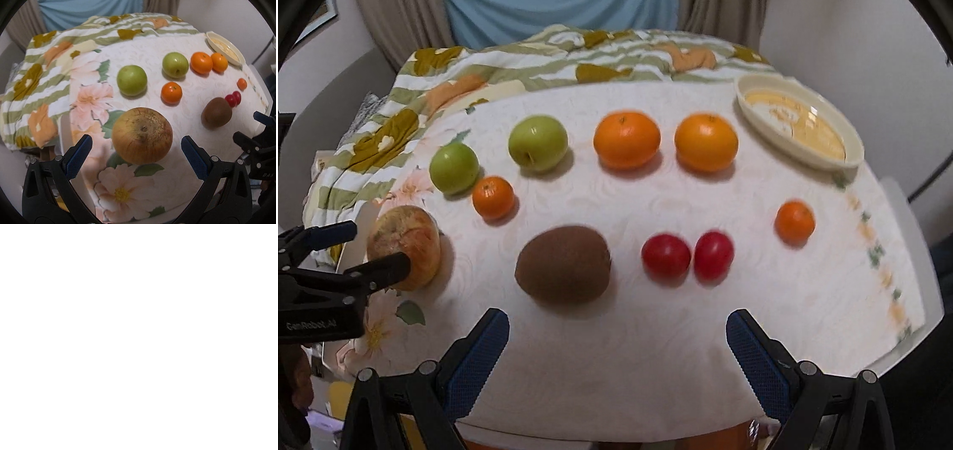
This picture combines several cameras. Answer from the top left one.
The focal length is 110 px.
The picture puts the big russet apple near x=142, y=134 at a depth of 10.2 centimeters.
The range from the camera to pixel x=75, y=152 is 7.2 centimeters.
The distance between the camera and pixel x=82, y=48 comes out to 51.4 centimeters.
